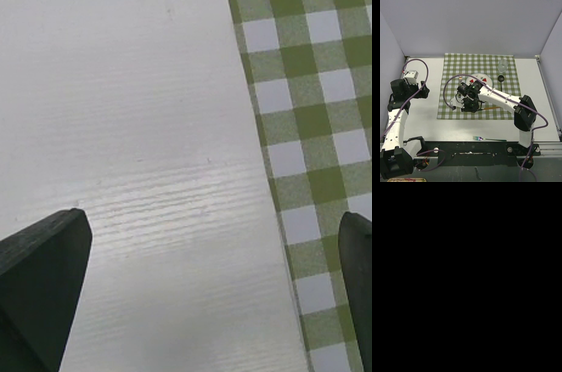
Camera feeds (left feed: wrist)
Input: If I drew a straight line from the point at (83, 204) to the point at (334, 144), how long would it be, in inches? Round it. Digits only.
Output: 7
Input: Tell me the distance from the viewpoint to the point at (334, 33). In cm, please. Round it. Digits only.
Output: 35
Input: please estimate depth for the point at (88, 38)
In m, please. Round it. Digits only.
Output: 0.35
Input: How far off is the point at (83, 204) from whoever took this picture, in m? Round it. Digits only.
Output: 0.33
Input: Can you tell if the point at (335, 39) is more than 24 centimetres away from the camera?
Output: yep
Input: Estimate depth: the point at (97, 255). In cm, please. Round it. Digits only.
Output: 32
